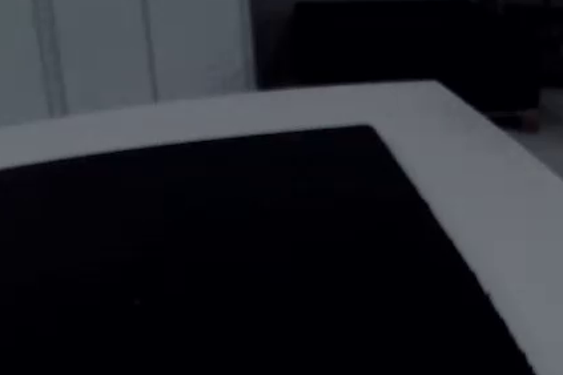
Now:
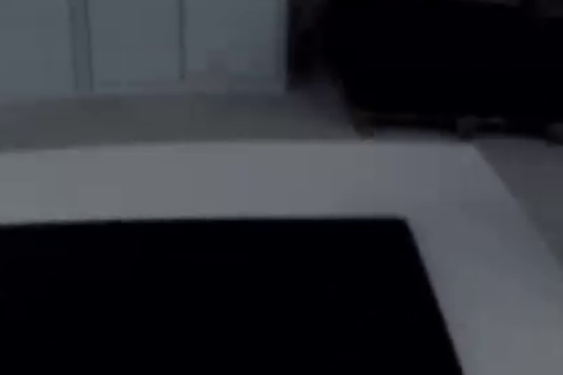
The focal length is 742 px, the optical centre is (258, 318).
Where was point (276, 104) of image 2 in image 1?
hidden
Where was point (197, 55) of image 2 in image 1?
[167, 80]
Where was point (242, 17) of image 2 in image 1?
[209, 38]
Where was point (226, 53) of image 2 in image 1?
[196, 76]
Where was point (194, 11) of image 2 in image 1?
[161, 36]
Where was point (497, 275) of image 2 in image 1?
[467, 161]
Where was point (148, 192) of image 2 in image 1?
[124, 135]
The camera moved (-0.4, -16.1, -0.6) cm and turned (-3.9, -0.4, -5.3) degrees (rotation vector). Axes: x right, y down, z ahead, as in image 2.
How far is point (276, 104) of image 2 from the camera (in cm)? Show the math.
Match in image 1: hidden, so can't triangulate
Depth by eye ≈ 336.3 cm
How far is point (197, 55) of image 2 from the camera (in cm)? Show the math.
Match in image 1: (167, 80)
Lens distortion: too large to triangulate
Depth by eye ≈ 335.2 cm
